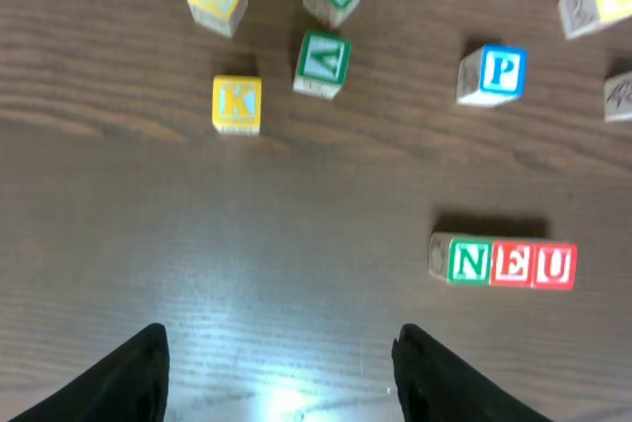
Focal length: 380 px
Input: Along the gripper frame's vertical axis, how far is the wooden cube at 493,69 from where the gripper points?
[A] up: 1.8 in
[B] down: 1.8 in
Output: A
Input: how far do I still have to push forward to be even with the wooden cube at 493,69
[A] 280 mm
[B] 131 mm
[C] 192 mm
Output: C
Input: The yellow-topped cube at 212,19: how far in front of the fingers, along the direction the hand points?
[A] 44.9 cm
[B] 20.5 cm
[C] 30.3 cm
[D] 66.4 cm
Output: B
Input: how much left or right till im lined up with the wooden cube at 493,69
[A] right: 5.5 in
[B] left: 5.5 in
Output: A
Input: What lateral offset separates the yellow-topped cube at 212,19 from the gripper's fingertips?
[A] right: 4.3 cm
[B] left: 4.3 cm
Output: B
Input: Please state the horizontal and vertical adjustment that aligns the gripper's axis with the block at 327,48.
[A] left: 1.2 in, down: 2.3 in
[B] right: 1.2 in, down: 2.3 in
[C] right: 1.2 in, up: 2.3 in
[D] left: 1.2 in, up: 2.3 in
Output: C
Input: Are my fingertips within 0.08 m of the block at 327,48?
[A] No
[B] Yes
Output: A
